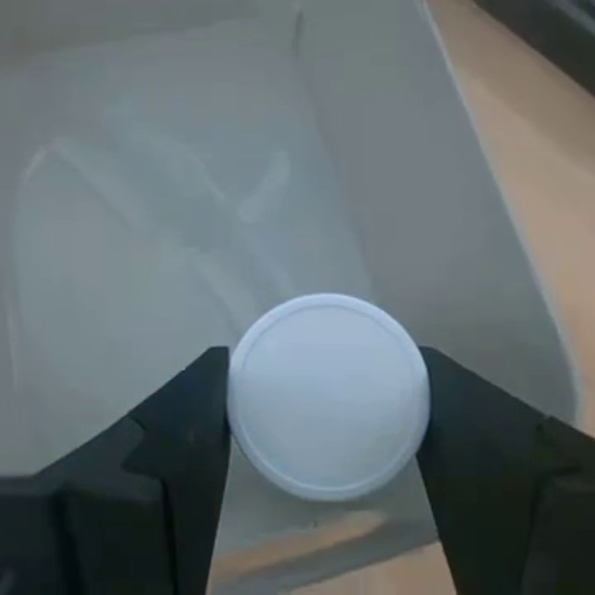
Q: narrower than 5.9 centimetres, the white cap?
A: Yes.
